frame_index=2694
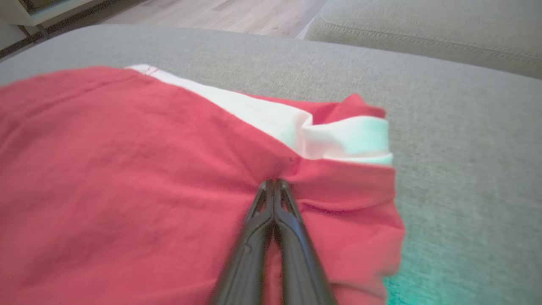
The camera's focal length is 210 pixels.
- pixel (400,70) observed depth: 6.6 inches.
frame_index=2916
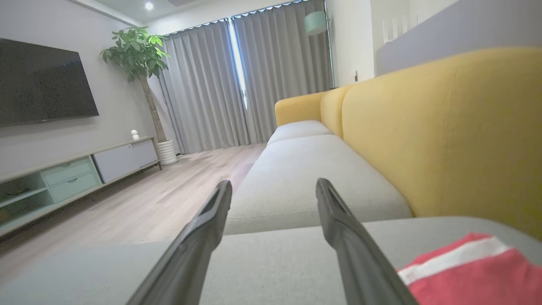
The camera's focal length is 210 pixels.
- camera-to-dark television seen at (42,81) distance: 71.7 inches.
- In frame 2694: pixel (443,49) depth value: 12.2 inches.
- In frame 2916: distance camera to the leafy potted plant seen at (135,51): 104.9 inches.
